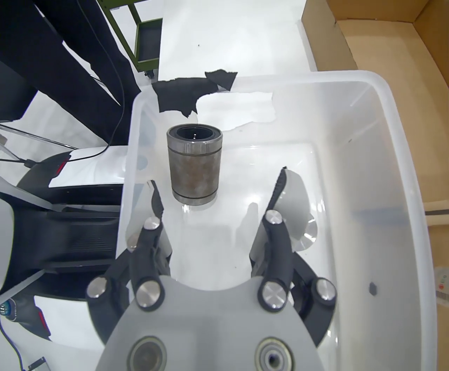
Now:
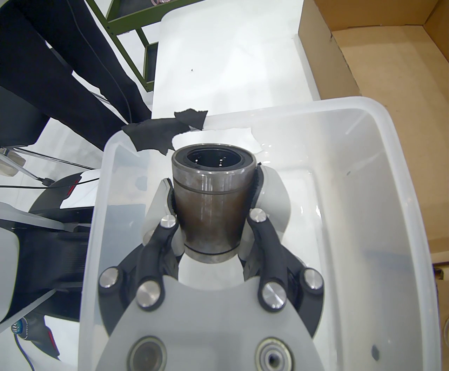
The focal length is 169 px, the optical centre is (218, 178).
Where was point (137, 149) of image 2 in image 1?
[160, 110]
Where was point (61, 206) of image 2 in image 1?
[49, 185]
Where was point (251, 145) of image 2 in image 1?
[268, 112]
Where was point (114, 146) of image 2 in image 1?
[141, 103]
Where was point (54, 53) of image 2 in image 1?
[47, 22]
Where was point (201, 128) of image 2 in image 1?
[229, 89]
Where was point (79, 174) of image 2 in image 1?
[67, 153]
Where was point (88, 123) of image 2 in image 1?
[78, 99]
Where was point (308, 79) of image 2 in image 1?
[311, 62]
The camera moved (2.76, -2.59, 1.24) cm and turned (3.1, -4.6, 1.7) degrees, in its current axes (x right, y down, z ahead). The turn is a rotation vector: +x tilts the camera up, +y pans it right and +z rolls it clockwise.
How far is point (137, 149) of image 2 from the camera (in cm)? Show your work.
In image 1: (160, 110)
Lens distortion: small
With the camera's turn undone = (160, 110) rotated by (-3.1, 4.6, -1.7) degrees = (174, 123)
Parallax in x = 174 - 137 = 37 px
Pixels from centre = 174 - 218 = -44 px
Depth = (focal length * move right - pixels from centre * move ahead) / parallax = (169 * 2.76 - (-44) * 1.24) / 37 = (466.44 - (-54.56)) / 37 = 521 / 37 = 14.1 cm
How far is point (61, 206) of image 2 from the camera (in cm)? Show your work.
In image 1: (49, 185)
Lens distortion: too large to triangulate
Depth ≈ 51.3 cm
